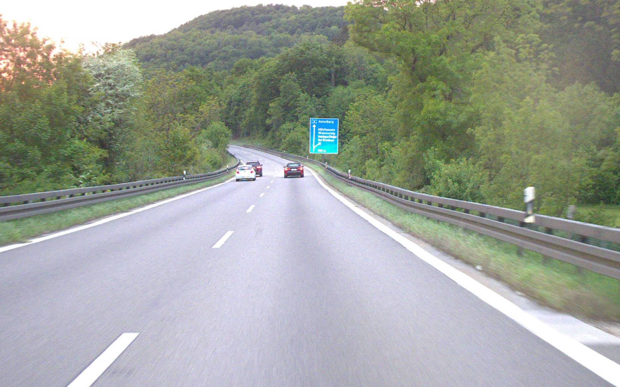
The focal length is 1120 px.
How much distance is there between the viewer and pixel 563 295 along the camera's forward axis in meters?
13.2

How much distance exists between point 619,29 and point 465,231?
19.6 metres

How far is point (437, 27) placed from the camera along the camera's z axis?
7636cm

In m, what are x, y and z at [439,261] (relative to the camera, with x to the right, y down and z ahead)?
(2.28, 1.18, 19.64)

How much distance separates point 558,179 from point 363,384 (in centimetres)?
3823

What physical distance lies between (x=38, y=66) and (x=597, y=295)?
1727 inches

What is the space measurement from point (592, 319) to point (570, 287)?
1.15 metres

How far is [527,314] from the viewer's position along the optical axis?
12607mm

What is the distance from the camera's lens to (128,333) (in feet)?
34.6

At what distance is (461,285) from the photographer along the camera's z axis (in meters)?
15.5

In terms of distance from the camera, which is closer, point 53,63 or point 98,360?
point 98,360

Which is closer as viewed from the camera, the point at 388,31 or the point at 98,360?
the point at 98,360

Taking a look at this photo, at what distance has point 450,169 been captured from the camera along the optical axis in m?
68.9

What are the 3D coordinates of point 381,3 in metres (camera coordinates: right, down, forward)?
(4.97, -13.17, 77.76)

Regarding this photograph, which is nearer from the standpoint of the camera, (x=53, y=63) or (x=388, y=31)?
(x=53, y=63)

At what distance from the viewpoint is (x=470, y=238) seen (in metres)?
21.2

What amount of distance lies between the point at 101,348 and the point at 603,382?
4.24 meters

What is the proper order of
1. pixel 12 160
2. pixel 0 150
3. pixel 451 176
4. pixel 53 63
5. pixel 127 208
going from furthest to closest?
pixel 451 176 > pixel 53 63 > pixel 0 150 > pixel 12 160 > pixel 127 208

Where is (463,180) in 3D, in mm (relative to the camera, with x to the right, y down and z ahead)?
(8871, -758, 64477)

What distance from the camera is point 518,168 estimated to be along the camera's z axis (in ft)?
151

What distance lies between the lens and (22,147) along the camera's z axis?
50730 millimetres

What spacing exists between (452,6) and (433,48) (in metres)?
3.53

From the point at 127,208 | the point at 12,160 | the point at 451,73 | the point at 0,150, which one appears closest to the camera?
the point at 127,208
